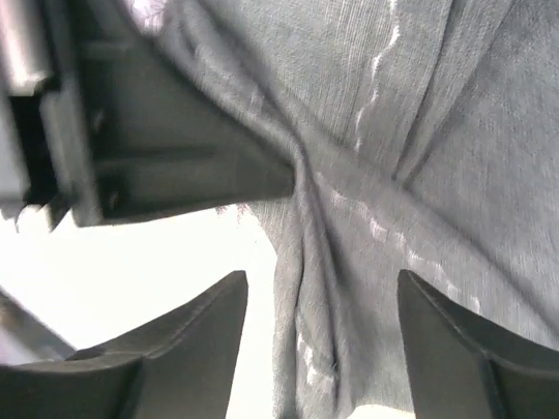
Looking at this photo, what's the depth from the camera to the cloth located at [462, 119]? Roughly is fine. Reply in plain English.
Maybe 15 centimetres.
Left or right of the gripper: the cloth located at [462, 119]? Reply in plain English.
That's right.
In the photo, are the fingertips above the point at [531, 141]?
No.
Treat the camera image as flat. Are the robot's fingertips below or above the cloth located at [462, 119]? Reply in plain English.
The robot's fingertips appear below the cloth located at [462, 119] in the camera image.
